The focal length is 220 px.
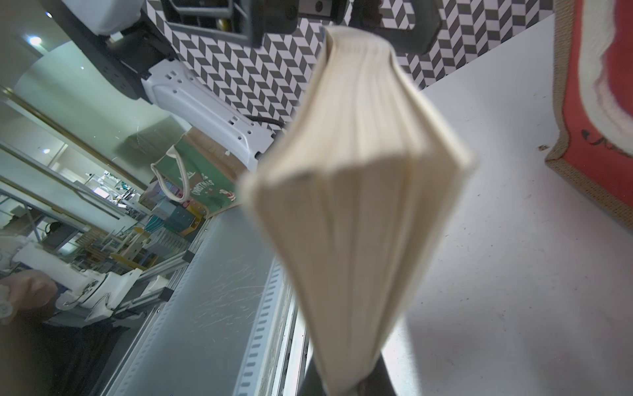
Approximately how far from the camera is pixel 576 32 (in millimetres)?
152

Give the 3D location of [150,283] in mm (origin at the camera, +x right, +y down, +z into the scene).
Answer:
(-529, 224, 663)

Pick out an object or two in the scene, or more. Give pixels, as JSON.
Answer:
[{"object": "red canvas bag", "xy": [589, 103]}]

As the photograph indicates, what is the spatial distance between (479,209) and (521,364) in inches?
5.97

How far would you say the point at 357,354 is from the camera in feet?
0.203

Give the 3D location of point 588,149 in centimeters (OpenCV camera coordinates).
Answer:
(24.1, -4.6, 20.3)

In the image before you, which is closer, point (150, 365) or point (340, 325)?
point (340, 325)

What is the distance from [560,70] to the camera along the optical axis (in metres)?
0.180

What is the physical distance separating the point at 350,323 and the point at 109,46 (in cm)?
39.3

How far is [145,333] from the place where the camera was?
1.714 feet

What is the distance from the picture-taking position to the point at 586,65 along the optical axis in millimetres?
154

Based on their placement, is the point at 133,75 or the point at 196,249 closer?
the point at 133,75

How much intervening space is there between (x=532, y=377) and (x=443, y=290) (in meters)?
0.085

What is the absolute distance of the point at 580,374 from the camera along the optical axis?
0.156 m

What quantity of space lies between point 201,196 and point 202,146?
16.4 centimetres

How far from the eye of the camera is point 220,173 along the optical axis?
0.628m

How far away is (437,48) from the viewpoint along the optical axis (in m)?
0.493

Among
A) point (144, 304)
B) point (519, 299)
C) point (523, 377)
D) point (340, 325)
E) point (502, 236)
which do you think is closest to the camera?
point (340, 325)
